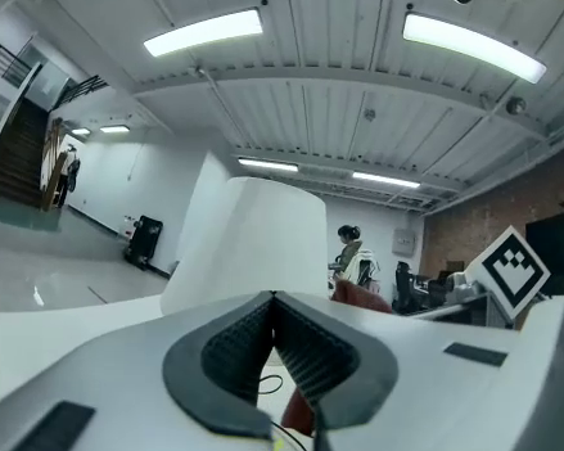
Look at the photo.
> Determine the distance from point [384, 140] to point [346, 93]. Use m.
1.09 meters or so.
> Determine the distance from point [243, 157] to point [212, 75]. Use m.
1.69 meters or so.
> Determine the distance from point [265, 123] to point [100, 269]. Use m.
3.38 meters or so.
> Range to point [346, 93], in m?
1.90 meters or so.
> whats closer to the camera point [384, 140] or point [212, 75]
Going with point [212, 75].
